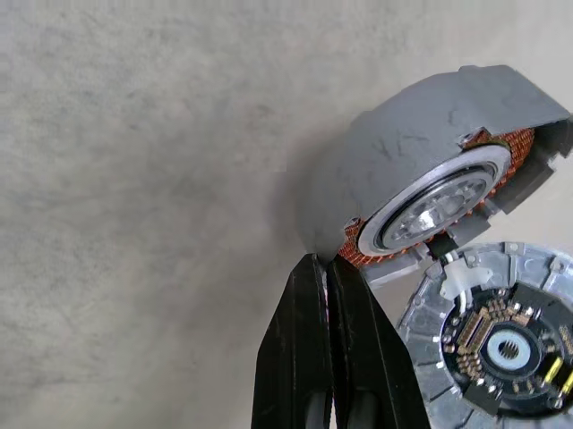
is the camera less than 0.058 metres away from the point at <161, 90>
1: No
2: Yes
1

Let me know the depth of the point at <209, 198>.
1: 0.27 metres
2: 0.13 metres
2

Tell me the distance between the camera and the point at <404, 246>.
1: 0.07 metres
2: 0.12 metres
2

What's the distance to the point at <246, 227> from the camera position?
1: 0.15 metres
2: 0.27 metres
1

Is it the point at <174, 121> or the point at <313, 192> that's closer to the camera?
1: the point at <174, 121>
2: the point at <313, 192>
2

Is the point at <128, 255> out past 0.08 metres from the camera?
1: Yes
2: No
1

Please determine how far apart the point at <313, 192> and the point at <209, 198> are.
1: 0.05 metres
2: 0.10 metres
1

